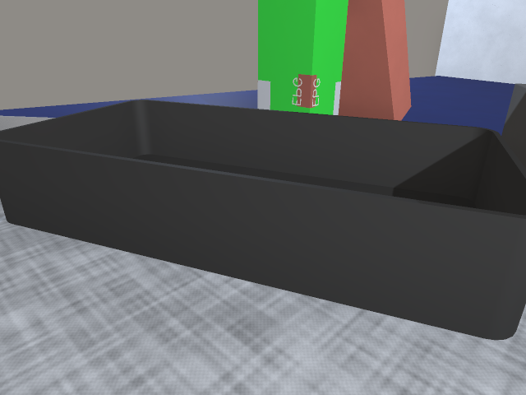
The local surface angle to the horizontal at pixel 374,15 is 61 deg.
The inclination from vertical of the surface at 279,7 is 0 deg.
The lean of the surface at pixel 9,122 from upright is 0 deg.
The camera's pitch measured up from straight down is 67 deg.
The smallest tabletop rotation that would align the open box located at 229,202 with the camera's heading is 69 deg.
